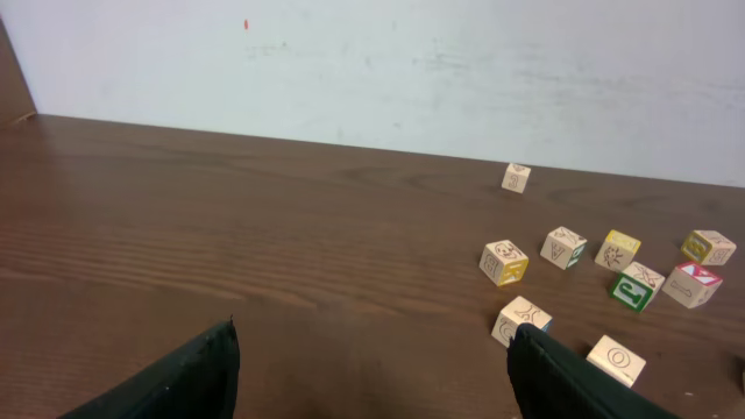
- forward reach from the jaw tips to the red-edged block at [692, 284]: 0.219 m.
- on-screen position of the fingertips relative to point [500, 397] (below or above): Above.
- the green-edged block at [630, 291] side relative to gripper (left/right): Right.
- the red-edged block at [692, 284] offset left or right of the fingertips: 0.301 m right.
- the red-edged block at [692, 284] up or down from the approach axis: Down.
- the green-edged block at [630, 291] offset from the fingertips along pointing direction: 0.211 m.
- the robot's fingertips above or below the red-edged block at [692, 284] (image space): Below.
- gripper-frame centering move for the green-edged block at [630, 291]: 0.238 m right; 0.150 m down.
